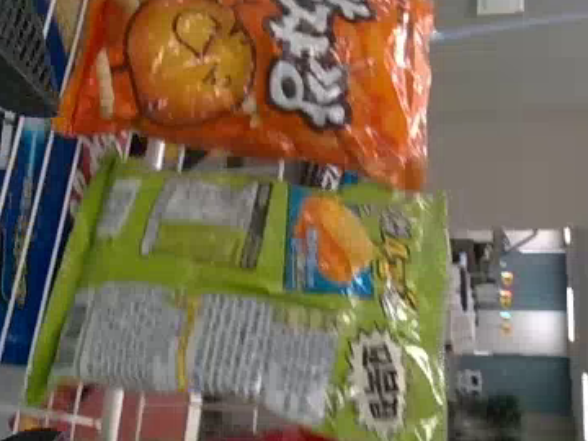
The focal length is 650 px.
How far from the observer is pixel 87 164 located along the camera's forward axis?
418mm

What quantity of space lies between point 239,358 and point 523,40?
1518mm

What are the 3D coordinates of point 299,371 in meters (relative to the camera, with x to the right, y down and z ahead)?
(0.003, 0.075, 0.313)

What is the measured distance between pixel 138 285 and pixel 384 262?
5.23 inches

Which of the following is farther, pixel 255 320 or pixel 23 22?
pixel 255 320

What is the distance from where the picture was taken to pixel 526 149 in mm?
1757

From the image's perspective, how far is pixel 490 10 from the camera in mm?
1651

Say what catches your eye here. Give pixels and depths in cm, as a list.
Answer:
- green bag [249,307]: 32.8 cm

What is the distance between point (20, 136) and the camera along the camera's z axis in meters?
0.40

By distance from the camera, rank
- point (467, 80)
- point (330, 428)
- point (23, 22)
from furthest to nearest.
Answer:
1. point (467, 80)
2. point (330, 428)
3. point (23, 22)

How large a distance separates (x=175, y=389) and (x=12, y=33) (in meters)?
0.21

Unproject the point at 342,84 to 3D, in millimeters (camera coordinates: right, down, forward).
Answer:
(28, -79, 384)

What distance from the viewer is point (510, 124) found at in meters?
1.66

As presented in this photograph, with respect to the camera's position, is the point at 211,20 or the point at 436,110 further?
the point at 436,110

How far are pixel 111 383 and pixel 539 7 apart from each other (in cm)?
159.0

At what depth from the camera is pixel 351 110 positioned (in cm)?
38.3

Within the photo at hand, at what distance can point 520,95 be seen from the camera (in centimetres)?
159.1

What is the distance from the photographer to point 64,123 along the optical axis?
377mm
